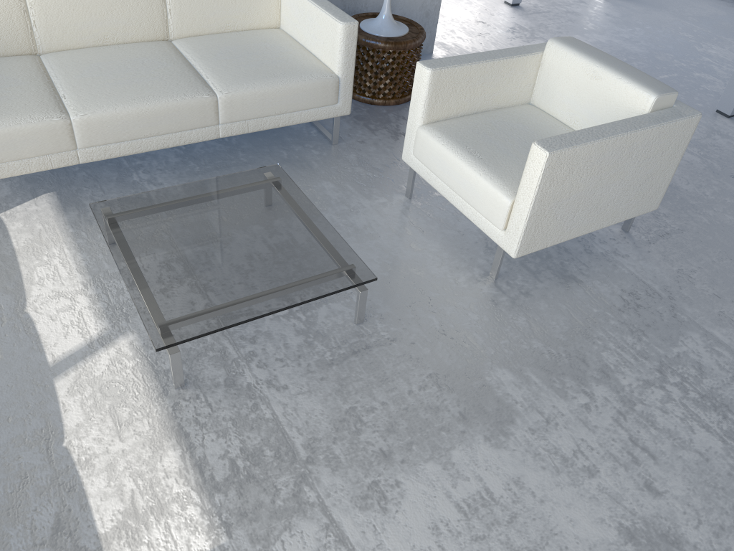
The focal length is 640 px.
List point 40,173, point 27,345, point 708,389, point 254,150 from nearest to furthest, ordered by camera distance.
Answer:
point 27,345
point 708,389
point 40,173
point 254,150

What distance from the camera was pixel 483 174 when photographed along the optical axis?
2304 millimetres

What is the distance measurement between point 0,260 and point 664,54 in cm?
440

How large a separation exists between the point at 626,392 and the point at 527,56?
1424mm

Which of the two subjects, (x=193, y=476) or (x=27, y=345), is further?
(x=27, y=345)

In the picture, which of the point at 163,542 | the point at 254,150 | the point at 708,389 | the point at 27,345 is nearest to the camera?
the point at 163,542

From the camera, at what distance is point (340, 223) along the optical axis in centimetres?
262

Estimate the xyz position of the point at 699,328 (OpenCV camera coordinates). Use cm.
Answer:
(123, 20, 234)

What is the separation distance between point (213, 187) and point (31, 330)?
79 cm

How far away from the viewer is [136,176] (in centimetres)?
273

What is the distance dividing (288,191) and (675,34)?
3.97 m

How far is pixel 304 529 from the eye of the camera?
1.61 metres

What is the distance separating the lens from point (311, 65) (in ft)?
9.41

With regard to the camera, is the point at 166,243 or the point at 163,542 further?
the point at 166,243

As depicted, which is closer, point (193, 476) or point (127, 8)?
point (193, 476)

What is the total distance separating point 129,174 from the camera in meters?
2.74

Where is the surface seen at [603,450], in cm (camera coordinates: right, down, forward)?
(70, 52, 189)

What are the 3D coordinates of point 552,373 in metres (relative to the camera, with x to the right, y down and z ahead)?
(0.61, 0.32, 2.10)

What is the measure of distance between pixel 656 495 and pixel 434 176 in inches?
54.7

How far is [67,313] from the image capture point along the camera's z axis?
2.09 meters

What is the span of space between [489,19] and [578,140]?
3.03 metres

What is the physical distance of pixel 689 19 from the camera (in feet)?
17.2

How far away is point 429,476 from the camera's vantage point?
5.79ft
